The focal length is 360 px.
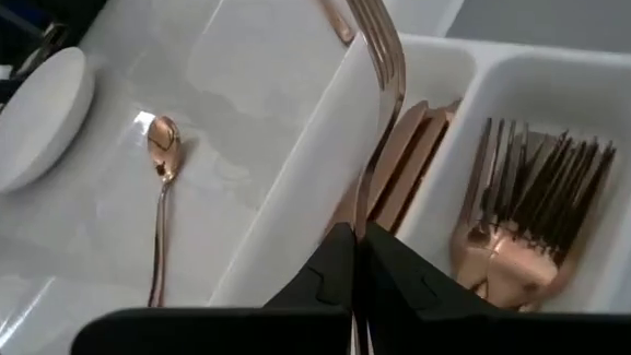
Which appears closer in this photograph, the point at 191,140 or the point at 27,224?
the point at 191,140

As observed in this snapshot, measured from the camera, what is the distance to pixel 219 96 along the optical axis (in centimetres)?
29.6

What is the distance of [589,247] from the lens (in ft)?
0.361

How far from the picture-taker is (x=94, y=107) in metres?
0.410

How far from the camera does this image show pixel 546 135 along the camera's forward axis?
132mm

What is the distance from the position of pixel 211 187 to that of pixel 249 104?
0.070 metres

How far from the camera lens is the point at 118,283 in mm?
272

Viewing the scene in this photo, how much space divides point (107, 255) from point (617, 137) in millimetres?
334

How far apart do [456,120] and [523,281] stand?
0.206 feet

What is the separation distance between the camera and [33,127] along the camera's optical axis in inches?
17.46

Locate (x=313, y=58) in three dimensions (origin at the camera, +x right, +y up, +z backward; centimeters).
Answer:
(-0.1, 8.7, -25.6)

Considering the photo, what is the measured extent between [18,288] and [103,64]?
0.880 feet

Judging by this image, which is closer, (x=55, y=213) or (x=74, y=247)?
(x=74, y=247)

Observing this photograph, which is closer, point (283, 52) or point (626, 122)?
point (626, 122)

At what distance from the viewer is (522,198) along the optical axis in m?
0.128

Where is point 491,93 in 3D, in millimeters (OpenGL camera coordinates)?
(70, 33, -137)

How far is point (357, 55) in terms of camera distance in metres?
0.170

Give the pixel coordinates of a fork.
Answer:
(381,63)
